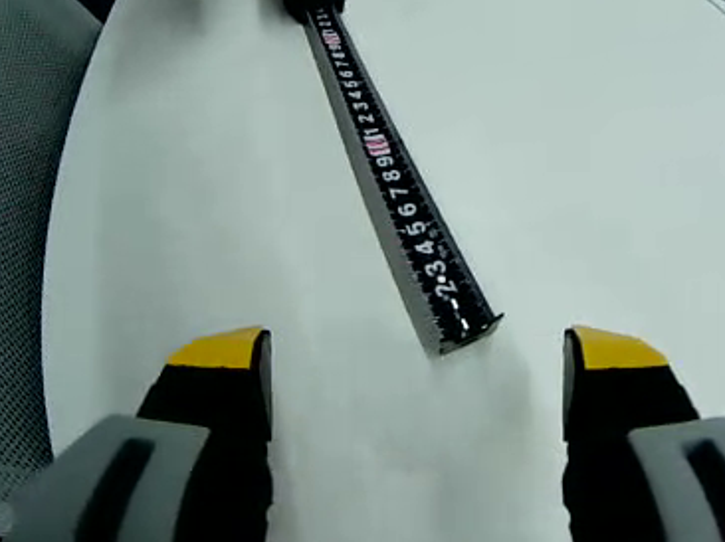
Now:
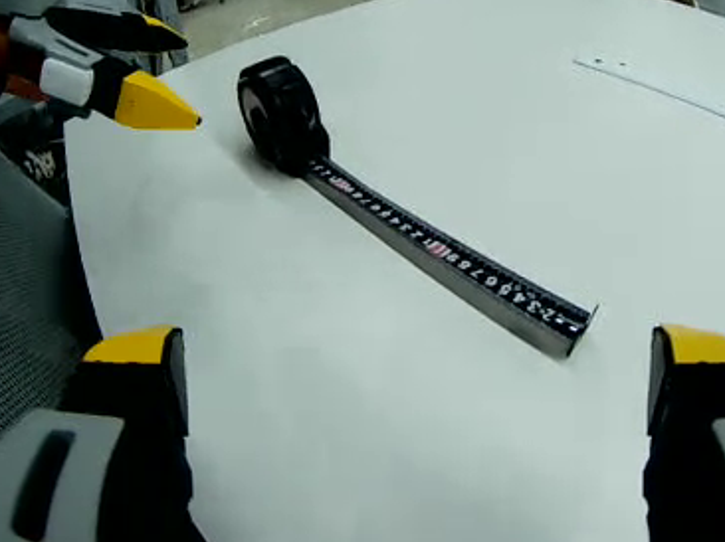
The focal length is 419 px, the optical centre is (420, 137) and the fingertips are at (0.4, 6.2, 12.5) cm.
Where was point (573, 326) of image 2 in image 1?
[466, 321]
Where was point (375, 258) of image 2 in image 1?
[315, 130]
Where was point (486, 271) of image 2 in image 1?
[410, 195]
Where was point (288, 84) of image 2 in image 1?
out of view
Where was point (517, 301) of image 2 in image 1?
[420, 251]
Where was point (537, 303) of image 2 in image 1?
[442, 266]
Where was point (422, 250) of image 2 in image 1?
[360, 139]
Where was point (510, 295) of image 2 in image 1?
[415, 239]
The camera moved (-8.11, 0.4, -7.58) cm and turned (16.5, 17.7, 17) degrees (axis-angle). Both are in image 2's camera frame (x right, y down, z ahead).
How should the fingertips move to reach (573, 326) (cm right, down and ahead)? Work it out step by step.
Same point in image 1: (466, 321)
Lens distortion: too large to triangulate
Depth: about 19.6 cm
Right of the camera: about 8.1 cm
Down from the camera: about 10.0 cm
Offset = (right, down, depth) - fingertips = (8.1, 10.0, 19.6) - (0.4, 6.2, 12.5) = (7.7, 3.8, 7.1) cm
Between the fingers? no
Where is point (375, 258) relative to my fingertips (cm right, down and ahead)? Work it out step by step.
Same point in image 1: (315, 130)
Lens distortion: small
Corrected for the turn = (315, 130) rotated by (-16.5, -17.7, -17) degrees = (175, 321)
Parallax in x = 175 - 375 = -200 px
Pixels from centre = 175 - 420 = -245 px
Depth = (focal length * move right - pixels from centre * move ahead) / parallax = (419 * (-8.11) - (-245) * (-7.58)) / (-200) = (-3398.09 - 1857.1) / (-200) = -5255.19 / (-200) = 26.3 cm
Right of the camera: about -2.9 cm
Down from the camera: about 7.8 cm
Offset = (right, down, depth) - fingertips = (-2.9, 7.8, 26.3) - (0.4, 6.2, 12.5) = (-3.3, 1.6, 13.8) cm
Between the fingers? no
